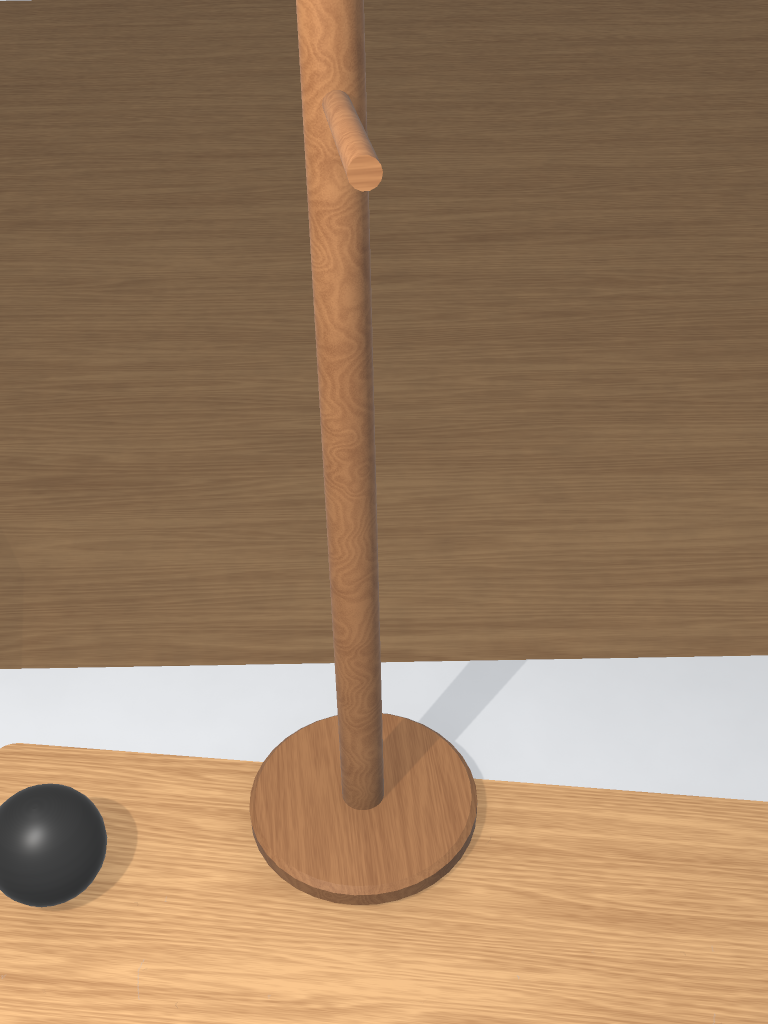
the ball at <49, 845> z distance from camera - 0.56 m
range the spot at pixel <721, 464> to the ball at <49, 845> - 1.84 m
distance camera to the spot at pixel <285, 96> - 3.73 m
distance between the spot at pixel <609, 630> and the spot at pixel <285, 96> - 2.42 m
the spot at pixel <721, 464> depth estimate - 2.22 m
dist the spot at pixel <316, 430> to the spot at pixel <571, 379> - 0.53 m
